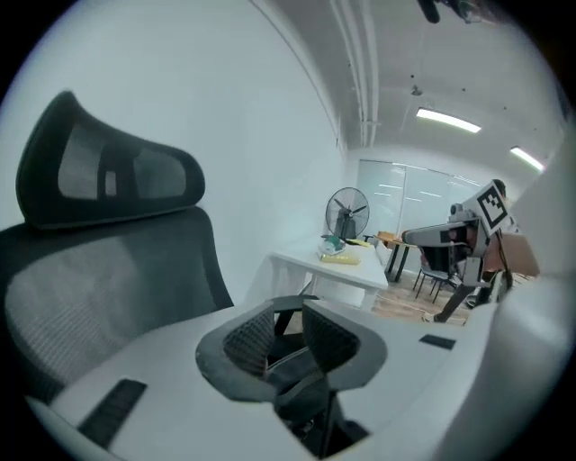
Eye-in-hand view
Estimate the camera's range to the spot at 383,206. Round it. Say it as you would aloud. Two hundred seventy-one centimetres
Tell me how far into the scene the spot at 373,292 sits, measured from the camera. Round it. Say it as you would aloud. Fifty-seven centimetres
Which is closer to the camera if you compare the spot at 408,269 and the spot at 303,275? The spot at 303,275
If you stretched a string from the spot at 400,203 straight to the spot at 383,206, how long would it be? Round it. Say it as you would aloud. Forty centimetres
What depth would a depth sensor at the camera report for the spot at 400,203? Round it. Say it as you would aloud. Two hundred fifty-one centimetres
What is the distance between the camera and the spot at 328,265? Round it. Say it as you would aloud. Sixty-nine centimetres
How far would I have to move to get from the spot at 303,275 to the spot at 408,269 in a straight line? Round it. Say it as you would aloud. Two hundred eighty-five centimetres
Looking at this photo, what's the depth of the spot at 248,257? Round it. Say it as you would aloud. Sixty-seven centimetres
